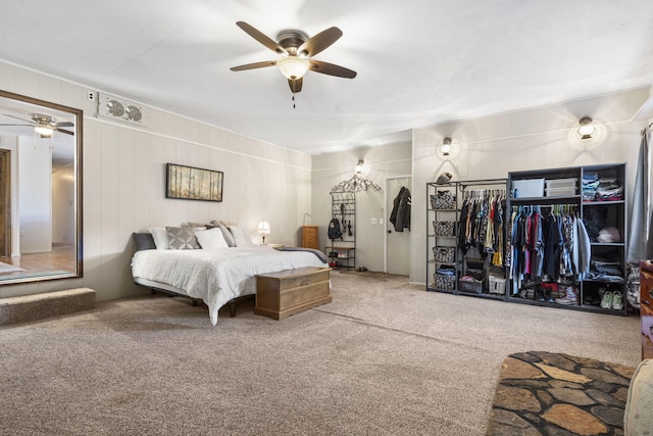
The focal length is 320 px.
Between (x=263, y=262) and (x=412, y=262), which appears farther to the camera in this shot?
(x=412, y=262)

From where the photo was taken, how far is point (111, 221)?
4.32 metres

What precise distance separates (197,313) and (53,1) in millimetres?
3056

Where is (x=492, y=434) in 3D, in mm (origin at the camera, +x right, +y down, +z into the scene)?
(691, 901, 1341)

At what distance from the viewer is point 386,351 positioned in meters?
2.63

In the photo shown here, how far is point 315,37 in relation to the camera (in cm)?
254

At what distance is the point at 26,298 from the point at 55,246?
22.9 feet

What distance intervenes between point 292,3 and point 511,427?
2.95m

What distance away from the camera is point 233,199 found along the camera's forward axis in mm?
5918

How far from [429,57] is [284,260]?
2.77 m

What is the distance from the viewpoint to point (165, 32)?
112 inches

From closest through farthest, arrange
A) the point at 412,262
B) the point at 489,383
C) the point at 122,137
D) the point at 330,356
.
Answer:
the point at 489,383 < the point at 330,356 < the point at 122,137 < the point at 412,262

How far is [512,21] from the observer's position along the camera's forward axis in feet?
8.70

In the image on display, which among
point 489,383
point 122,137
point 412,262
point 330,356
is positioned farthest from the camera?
point 412,262

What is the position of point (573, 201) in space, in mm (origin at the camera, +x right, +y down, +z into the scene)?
(3231, -213, 4203)

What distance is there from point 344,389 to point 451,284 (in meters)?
3.19

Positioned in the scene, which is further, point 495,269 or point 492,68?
point 495,269

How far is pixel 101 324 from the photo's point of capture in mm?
3244

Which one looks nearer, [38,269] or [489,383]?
[489,383]

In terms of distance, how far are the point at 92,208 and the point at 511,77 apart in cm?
532

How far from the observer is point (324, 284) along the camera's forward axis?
4.11 m

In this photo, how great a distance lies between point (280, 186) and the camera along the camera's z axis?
22.8 ft

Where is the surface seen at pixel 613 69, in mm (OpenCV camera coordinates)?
(3065, -1579, 3436)
